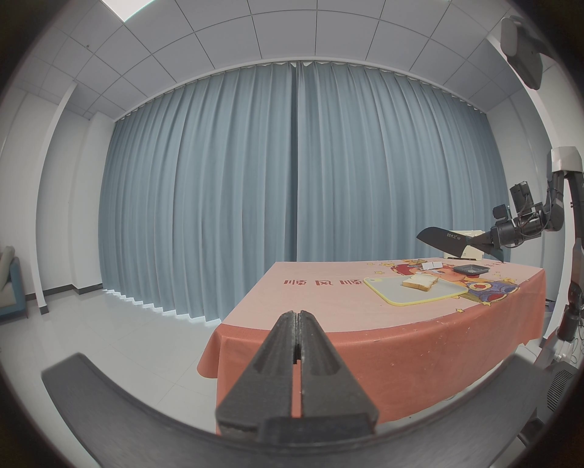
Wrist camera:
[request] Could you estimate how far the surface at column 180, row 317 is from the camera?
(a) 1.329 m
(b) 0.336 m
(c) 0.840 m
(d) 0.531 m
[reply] a
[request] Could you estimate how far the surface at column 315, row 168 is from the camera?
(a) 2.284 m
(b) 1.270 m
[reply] b
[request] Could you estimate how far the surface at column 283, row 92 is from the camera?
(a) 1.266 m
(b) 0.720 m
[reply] a
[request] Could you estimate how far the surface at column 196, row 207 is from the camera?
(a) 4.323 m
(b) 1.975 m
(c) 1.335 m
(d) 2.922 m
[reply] c
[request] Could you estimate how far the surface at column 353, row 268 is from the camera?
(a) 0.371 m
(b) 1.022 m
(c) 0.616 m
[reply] c
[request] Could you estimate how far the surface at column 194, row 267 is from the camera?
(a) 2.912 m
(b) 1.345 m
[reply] b
